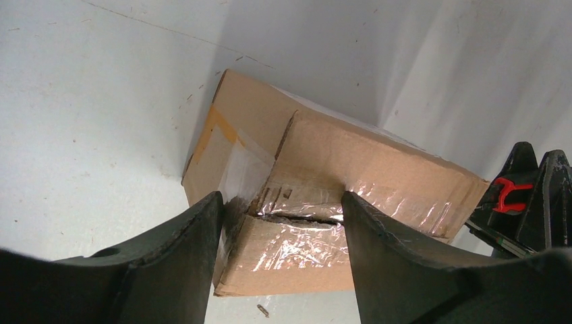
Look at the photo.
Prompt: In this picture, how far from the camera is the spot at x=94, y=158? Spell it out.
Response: one hundred ninety-nine millimetres

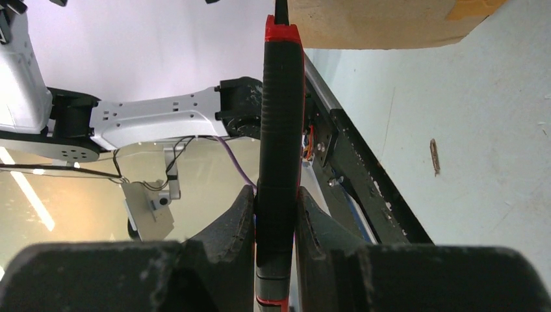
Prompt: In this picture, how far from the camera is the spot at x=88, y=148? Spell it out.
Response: four hundred two millimetres

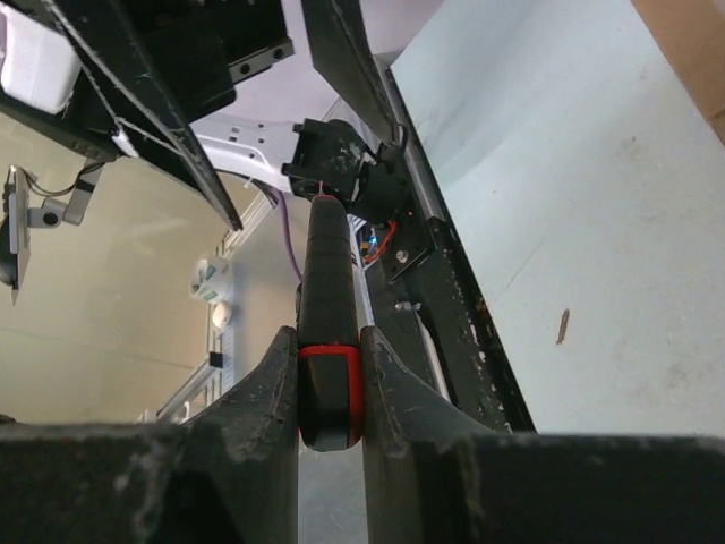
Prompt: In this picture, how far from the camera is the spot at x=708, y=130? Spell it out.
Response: three hundred forty-nine millimetres

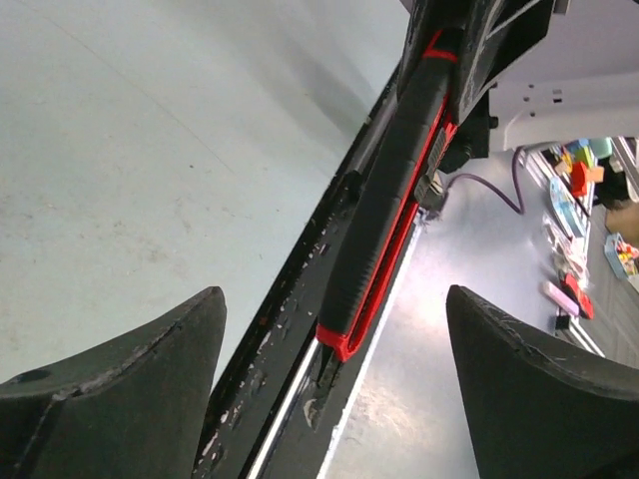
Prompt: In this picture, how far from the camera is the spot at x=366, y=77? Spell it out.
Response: five hundred seventy-nine millimetres

